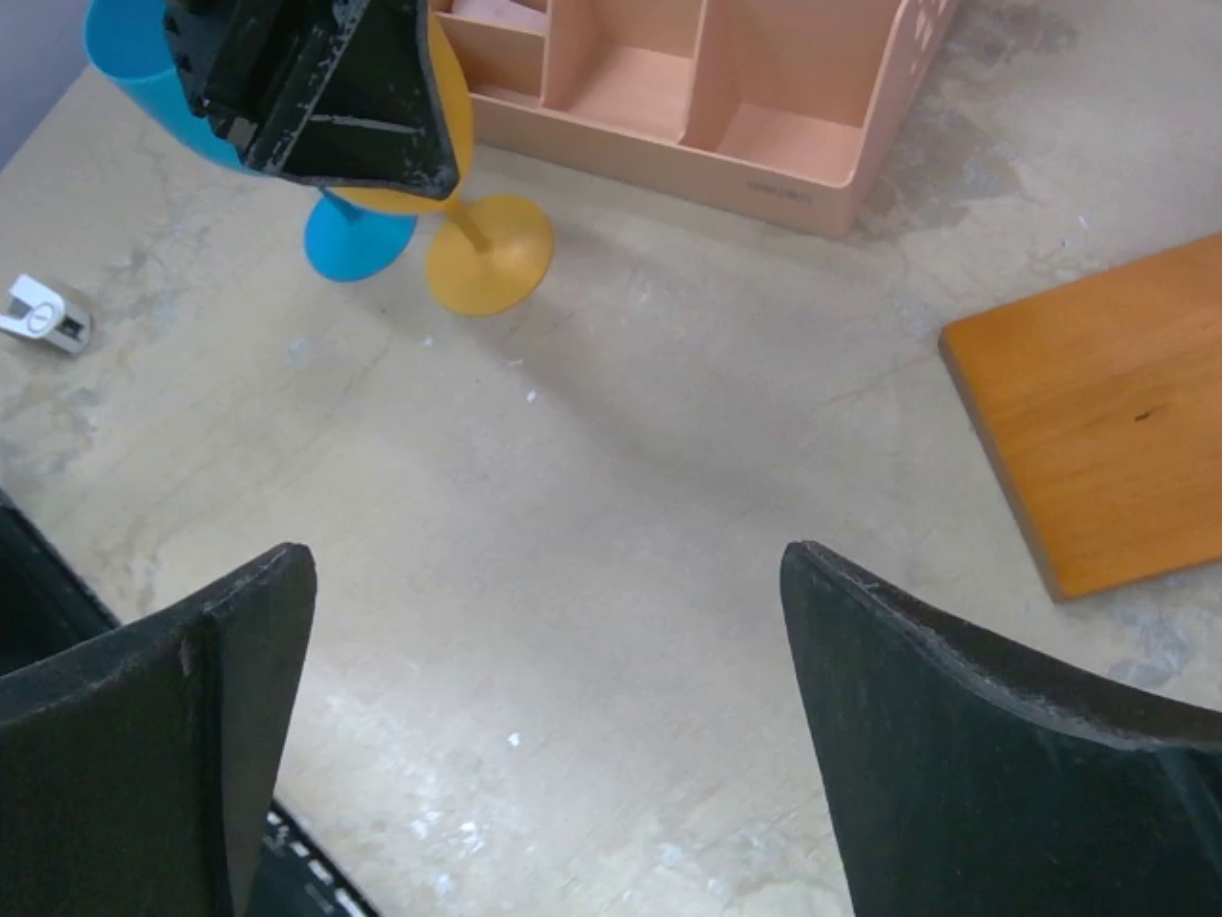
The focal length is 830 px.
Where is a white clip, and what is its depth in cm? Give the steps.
Position in the image: (42, 316)
Edges: (13, 302), (86, 339)
Apparent size = √((86 - 13)² + (339 - 302)²) = 82 px
Actual size ≈ 5.4 cm
Depth = focal length × actual size / apparent size = 830 × 5.4 / 82 = 54.7 cm
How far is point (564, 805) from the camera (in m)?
0.36
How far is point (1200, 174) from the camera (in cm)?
35.3
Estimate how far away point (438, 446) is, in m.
0.43
